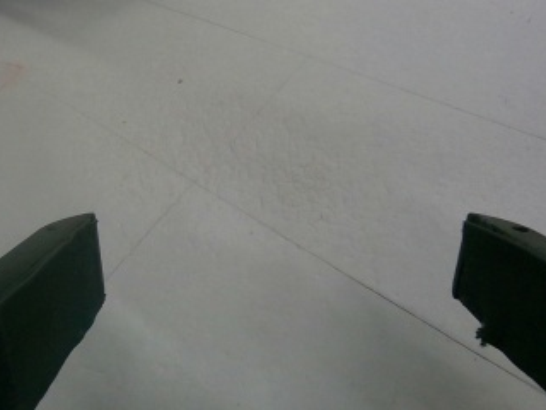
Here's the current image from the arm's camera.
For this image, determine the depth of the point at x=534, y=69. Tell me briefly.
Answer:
The point at x=534, y=69 is at a depth of 18.7 cm.
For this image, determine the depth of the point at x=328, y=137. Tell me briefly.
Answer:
The point at x=328, y=137 is at a depth of 17.4 cm.
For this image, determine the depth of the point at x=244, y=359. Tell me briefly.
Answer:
The point at x=244, y=359 is at a depth of 13.0 cm.
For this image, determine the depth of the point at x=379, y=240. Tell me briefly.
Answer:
The point at x=379, y=240 is at a depth of 14.8 cm.
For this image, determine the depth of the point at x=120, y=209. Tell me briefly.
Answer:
The point at x=120, y=209 is at a depth of 16.3 cm.
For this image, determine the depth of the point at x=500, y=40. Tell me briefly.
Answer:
The point at x=500, y=40 is at a depth of 19.8 cm.
